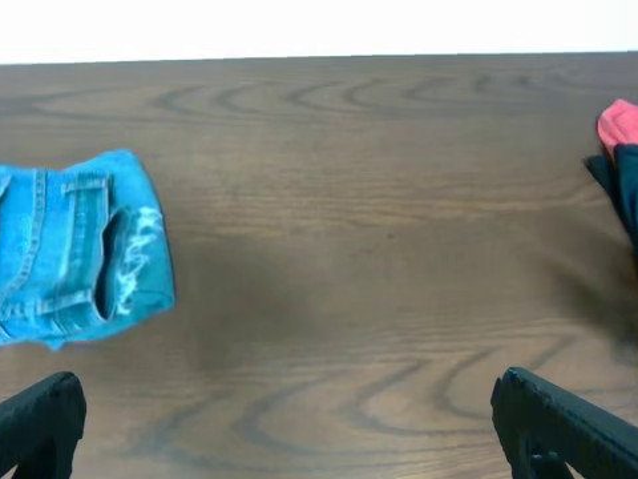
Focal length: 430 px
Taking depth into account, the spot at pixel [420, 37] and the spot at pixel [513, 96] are nineteen centimetres apart.
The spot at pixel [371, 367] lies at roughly forty-seven centimetres from the camera.
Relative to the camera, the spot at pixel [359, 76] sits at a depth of seventy-three centimetres.
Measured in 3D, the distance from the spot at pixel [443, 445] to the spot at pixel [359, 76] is fifty-six centimetres.
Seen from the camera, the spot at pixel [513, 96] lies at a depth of seventy-six centimetres.
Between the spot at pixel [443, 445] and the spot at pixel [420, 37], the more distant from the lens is the spot at pixel [420, 37].
